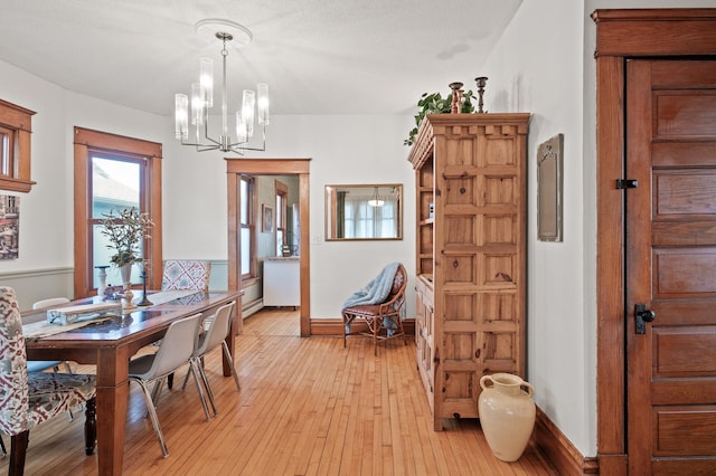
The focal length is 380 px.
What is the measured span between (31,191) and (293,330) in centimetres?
328

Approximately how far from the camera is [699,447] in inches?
74.2

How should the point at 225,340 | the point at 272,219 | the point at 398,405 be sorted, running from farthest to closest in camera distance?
1. the point at 272,219
2. the point at 225,340
3. the point at 398,405

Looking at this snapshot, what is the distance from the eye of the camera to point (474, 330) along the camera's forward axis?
8.21 ft

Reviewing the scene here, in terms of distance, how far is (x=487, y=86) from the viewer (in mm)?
3510

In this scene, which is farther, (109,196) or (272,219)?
(272,219)

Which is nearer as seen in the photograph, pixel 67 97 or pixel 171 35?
pixel 171 35

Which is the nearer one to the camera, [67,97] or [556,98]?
[556,98]

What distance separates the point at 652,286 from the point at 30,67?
5.16 metres

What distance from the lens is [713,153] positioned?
1872 millimetres

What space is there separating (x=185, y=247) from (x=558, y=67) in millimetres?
4657

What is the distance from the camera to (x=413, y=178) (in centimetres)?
495

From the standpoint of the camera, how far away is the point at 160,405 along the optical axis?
293 cm

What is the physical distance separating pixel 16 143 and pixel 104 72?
3.43ft

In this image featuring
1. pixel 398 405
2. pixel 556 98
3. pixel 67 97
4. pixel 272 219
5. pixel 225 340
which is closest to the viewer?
pixel 556 98

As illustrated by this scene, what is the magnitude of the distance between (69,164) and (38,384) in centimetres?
295

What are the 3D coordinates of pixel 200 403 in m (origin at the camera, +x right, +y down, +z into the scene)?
(-1.23, 1.30, 2.99)

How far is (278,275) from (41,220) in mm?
3361

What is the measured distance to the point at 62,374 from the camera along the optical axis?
228cm

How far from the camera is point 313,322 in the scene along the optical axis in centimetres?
502

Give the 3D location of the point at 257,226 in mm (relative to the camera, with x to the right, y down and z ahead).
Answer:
(-1696, -199, 6477)

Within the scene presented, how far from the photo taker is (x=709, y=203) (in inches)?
73.9

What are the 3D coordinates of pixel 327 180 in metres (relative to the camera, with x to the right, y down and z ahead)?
(-0.40, -0.76, 5.01)
